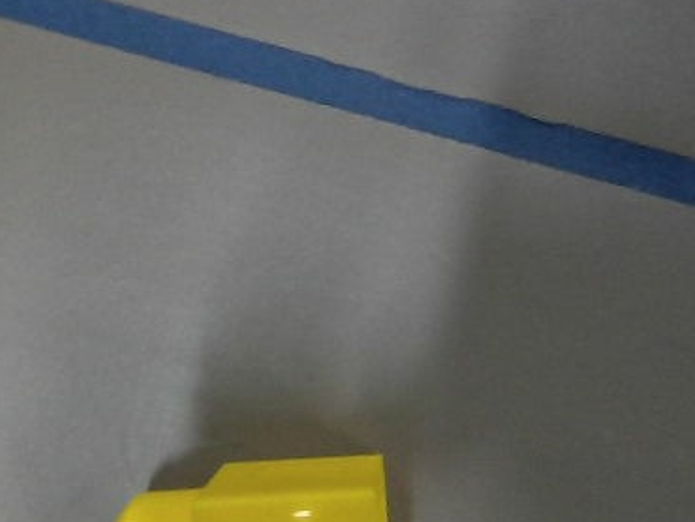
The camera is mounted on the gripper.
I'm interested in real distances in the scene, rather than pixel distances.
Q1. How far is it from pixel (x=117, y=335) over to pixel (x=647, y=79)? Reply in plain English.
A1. My estimate is 13.0 centimetres.

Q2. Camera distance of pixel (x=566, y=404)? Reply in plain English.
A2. Approximately 19.2 centimetres.

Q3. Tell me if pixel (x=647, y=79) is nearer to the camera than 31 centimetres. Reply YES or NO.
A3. YES

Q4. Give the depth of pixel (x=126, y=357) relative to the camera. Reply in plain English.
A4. About 19.8 centimetres from the camera.

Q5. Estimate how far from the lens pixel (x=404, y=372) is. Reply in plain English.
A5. Close to 19.4 centimetres.

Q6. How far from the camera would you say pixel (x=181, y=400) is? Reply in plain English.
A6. 19.7 centimetres or so.

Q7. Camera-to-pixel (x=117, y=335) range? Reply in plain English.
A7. Looks like 19.8 centimetres.

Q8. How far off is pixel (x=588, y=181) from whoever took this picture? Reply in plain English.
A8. Looks like 19.0 centimetres.

